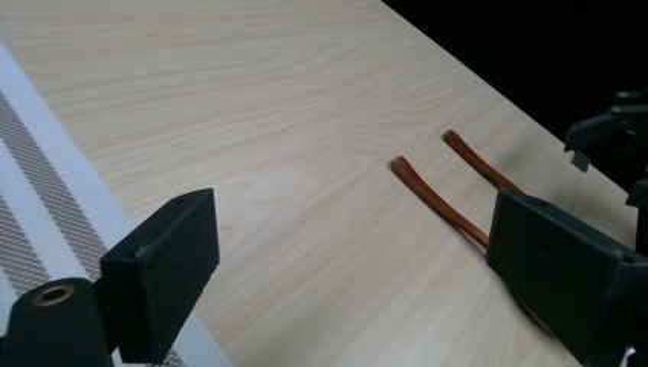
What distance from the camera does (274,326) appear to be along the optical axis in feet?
0.53

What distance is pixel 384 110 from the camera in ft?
1.07

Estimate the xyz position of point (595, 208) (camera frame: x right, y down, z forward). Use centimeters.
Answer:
(29.7, 2.7, 36.0)

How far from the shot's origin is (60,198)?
162mm

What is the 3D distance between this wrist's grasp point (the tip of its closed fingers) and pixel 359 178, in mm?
139

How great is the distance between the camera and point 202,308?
154 mm

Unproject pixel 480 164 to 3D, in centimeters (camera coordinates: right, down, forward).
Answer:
(15.0, -1.9, 31.8)

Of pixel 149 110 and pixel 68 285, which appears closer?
pixel 68 285

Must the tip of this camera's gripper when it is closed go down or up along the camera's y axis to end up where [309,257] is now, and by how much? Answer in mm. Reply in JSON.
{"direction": "down", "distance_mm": 35}

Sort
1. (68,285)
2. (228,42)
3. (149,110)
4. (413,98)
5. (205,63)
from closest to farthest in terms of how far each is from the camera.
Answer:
(68,285), (149,110), (205,63), (228,42), (413,98)

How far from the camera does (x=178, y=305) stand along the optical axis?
0.242 feet

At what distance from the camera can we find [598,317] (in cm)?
6.4

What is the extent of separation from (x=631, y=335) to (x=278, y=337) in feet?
0.43

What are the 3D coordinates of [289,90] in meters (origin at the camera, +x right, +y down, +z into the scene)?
(-0.030, -0.081, 0.290)

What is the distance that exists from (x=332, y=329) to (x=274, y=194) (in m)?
0.09

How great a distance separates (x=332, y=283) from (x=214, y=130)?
0.13 m

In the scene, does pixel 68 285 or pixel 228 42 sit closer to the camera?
pixel 68 285

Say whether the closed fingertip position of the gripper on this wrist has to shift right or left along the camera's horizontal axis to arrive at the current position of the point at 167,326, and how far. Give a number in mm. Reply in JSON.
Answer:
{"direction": "left", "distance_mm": 43}

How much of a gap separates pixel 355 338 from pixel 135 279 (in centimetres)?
13.7

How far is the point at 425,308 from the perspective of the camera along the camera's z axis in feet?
0.65

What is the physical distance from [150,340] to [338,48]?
14.50 inches

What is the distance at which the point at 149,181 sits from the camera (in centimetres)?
18.6

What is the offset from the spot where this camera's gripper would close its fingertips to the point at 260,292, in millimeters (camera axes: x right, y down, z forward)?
(-42, 48, 56)

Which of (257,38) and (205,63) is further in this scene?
(257,38)

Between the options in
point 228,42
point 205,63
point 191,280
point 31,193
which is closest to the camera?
point 191,280

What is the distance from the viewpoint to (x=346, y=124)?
289 millimetres

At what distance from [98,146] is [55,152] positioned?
0.064ft
